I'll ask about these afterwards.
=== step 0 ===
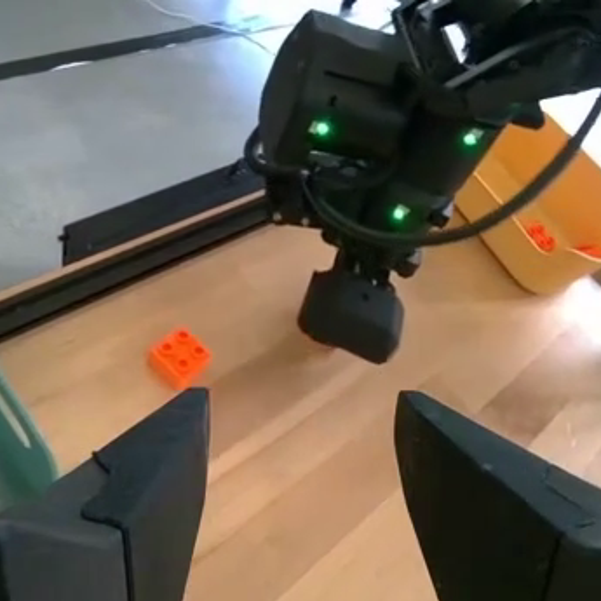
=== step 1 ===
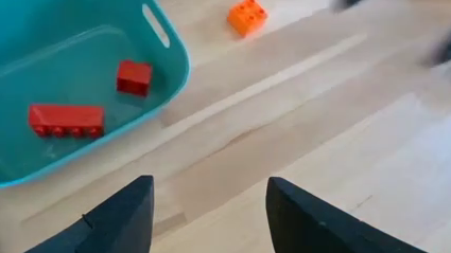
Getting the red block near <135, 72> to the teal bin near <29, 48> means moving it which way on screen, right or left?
left
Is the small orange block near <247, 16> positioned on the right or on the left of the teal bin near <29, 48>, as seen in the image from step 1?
right
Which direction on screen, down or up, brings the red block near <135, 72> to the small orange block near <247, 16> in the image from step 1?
up
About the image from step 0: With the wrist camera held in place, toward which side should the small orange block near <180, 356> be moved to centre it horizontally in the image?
right
